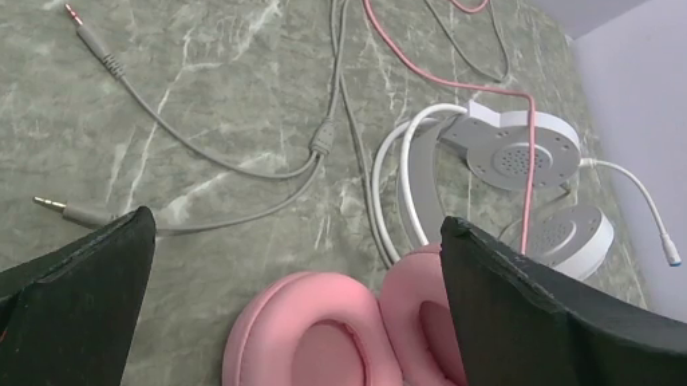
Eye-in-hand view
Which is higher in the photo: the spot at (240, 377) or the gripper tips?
the gripper tips
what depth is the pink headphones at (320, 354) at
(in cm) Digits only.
28.0
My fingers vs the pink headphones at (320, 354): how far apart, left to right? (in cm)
right by 0.8
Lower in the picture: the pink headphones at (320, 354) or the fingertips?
the pink headphones at (320, 354)
